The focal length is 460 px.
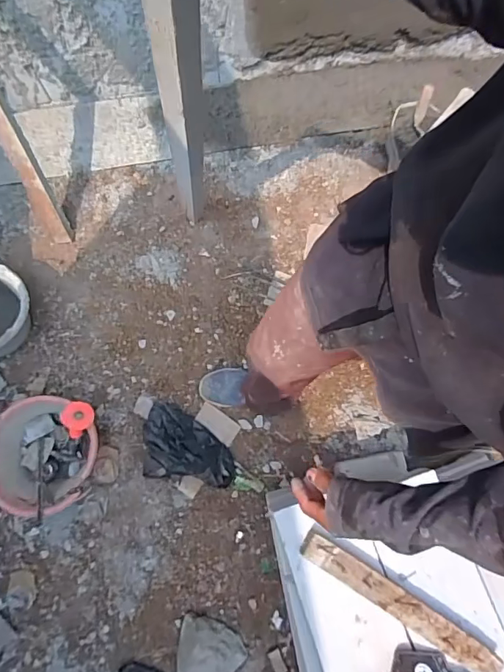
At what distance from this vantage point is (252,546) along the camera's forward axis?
1319mm

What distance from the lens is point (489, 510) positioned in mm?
490

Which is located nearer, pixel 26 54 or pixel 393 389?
pixel 393 389

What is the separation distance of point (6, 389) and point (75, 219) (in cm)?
57.8

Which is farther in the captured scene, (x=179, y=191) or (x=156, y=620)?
(x=179, y=191)

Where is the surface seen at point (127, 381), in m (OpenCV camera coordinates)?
(-0.380, 0.134, 1.397)

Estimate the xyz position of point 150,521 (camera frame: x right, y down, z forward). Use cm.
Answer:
(-28.7, 51.6, 132.8)

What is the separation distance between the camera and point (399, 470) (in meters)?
1.295

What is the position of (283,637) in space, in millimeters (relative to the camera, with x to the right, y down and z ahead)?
(83, 797, 1288)

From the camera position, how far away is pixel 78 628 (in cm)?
127.8

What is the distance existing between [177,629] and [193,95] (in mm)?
1615

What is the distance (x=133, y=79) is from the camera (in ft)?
4.808

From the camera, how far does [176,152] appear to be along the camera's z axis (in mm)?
1385

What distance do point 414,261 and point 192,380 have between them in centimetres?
106.6

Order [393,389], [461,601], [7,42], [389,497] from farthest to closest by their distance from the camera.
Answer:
[7,42] → [461,601] → [393,389] → [389,497]

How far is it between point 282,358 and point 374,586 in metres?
0.553

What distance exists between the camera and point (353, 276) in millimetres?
626

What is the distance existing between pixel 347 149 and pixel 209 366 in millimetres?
909

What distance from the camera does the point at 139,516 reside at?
1329 mm

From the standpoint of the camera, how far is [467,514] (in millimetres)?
503

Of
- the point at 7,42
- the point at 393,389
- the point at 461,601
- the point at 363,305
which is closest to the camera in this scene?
the point at 363,305

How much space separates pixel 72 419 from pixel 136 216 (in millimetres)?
685
